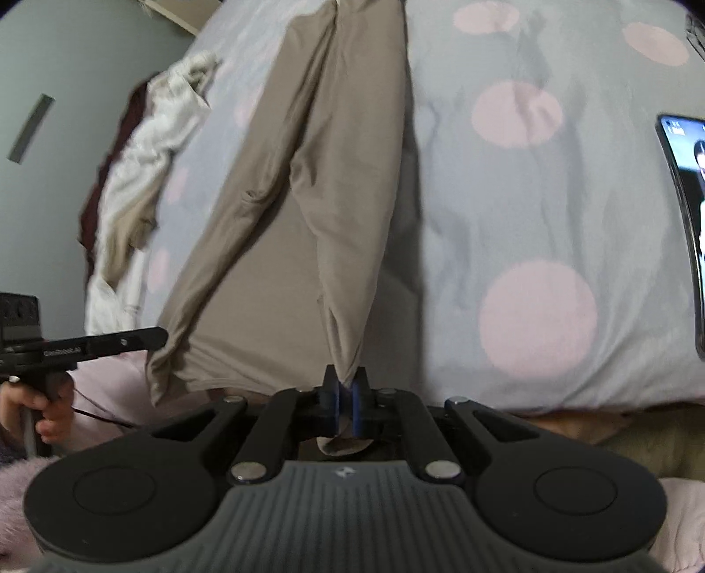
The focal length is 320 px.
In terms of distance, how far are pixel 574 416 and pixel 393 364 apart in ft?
0.392

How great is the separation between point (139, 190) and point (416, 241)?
1.708ft

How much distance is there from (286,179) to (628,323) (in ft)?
0.920

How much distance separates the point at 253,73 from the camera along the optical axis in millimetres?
437

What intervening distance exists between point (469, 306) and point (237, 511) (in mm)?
172

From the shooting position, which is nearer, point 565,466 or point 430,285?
point 565,466

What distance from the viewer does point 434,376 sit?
196 mm

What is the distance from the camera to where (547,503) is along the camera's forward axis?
0.140ft

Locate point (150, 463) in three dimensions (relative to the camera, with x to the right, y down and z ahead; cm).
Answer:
(-3.9, 3.3, 5.1)

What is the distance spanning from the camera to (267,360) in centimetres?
22.2

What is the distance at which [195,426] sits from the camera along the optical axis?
72 mm

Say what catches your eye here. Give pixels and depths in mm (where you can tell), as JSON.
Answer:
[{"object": "lit phone", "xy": [687, 221]}, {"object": "trousers", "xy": [308, 185], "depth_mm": 220}]

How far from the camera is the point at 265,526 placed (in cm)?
4.2

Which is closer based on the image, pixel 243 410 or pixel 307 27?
pixel 243 410

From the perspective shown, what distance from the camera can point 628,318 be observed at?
0.430ft

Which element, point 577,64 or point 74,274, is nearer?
point 577,64

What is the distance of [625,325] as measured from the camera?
5.20 inches

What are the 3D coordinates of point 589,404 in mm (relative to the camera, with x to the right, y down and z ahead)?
(140, 62, 144)
